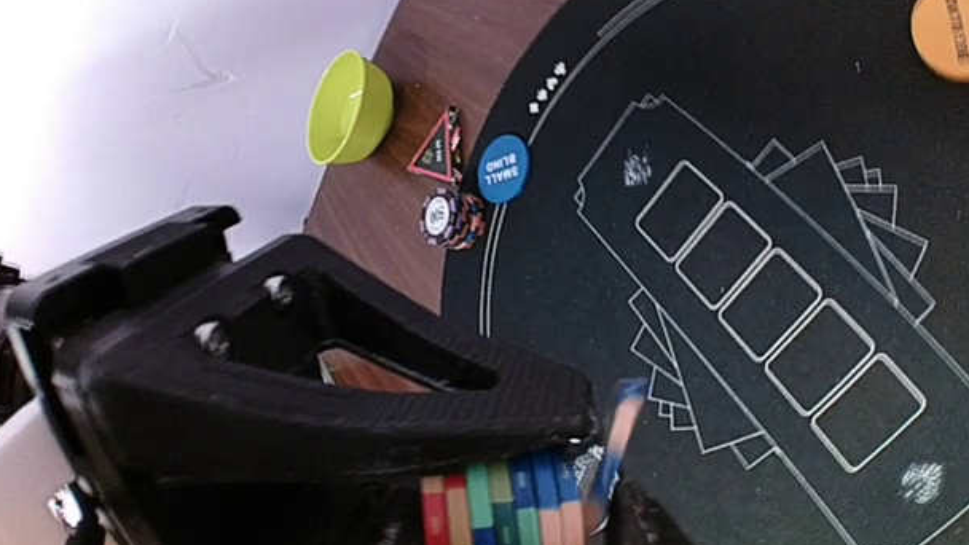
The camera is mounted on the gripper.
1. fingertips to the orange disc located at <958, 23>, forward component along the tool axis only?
13.4 cm
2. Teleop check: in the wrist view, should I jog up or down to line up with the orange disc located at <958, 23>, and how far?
up 9.9 cm
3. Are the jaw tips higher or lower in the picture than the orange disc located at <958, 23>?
lower
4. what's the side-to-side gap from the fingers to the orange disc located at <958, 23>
right 20.4 cm
